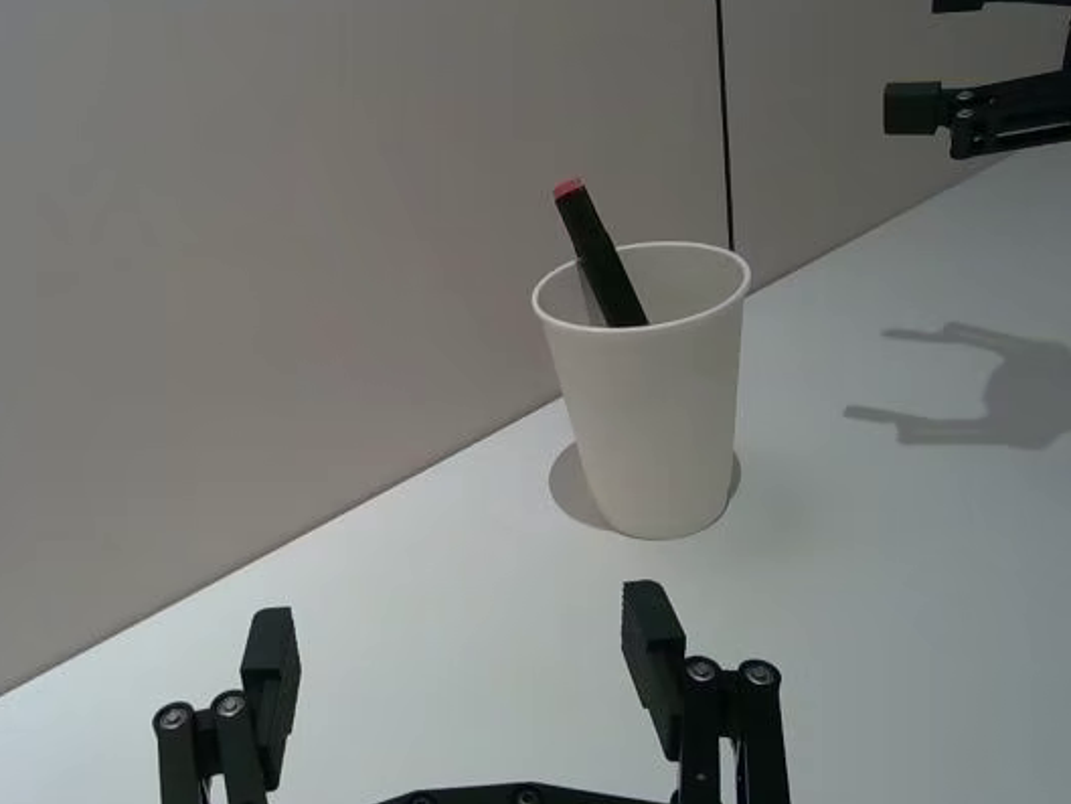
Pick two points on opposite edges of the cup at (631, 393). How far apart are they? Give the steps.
Actual size: about 12.8 cm
Edges: (620, 531), (645, 243)
Size in pixels = sqrt((645 - 620)^2 + (531 - 243)^2) = 289 px
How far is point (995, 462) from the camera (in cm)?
35.1
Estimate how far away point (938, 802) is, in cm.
23.3
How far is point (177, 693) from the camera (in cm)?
32.9
